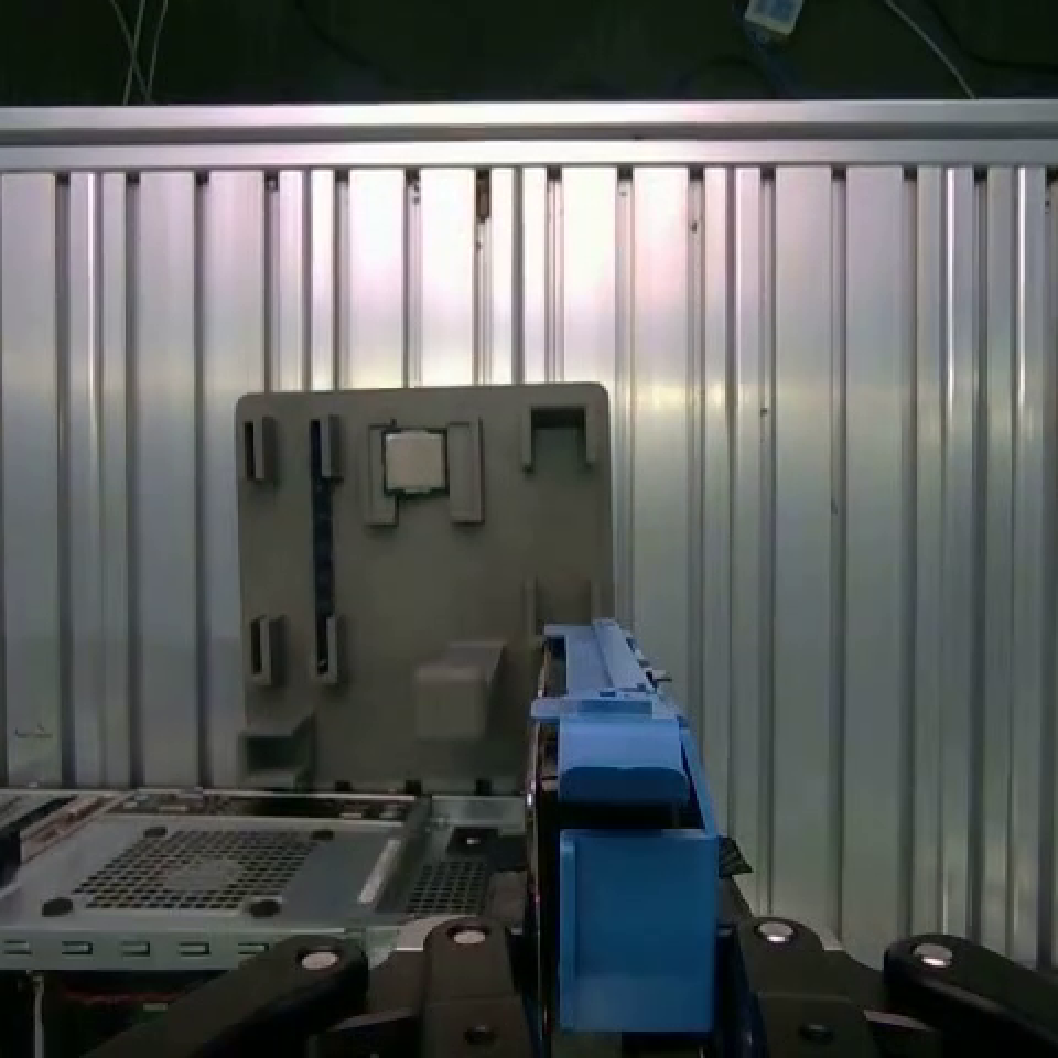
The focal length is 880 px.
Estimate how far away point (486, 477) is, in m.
0.483
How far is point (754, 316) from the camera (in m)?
0.489
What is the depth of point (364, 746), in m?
0.490
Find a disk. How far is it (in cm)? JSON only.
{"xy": [624, 884], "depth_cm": 11.4}
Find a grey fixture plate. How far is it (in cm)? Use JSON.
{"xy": [426, 574], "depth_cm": 48.5}
